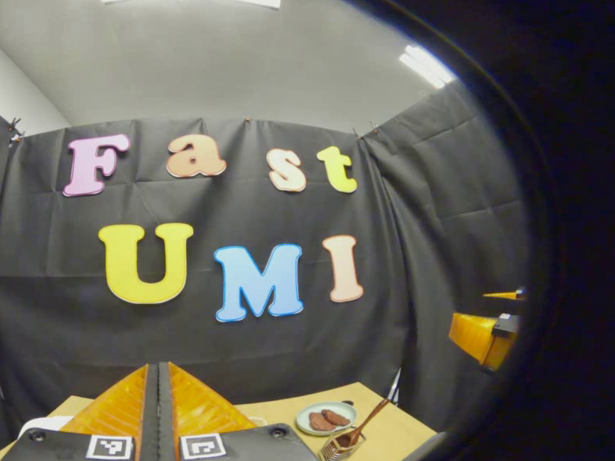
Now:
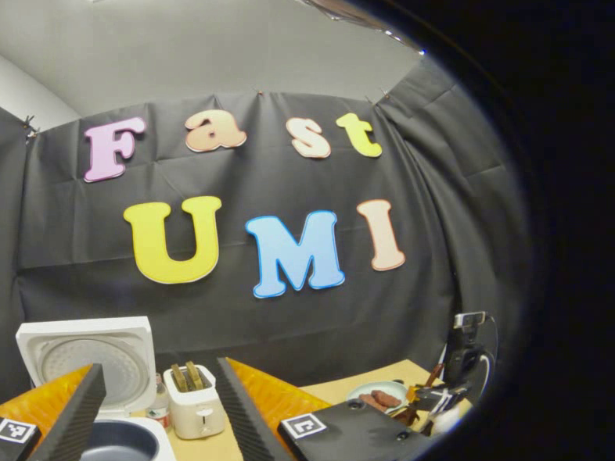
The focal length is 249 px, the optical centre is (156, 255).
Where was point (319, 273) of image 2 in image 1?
[279, 301]
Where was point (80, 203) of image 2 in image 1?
[57, 216]
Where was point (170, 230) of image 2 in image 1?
[142, 253]
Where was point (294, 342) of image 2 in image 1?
[251, 363]
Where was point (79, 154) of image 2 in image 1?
[60, 165]
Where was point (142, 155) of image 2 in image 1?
[122, 175]
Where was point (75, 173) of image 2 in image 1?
[55, 185]
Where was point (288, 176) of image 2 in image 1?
[261, 207]
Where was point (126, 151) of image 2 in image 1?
[107, 169]
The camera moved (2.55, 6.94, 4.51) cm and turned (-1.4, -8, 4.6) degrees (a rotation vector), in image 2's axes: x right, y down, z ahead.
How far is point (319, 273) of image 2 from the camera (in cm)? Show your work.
Match in image 1: (279, 301)
Lens distortion: too large to triangulate
Depth by eye ≈ 78.8 cm
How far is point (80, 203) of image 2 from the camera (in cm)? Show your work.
Match in image 1: (57, 216)
Lens distortion: too large to triangulate
Depth by eye ≈ 103.8 cm
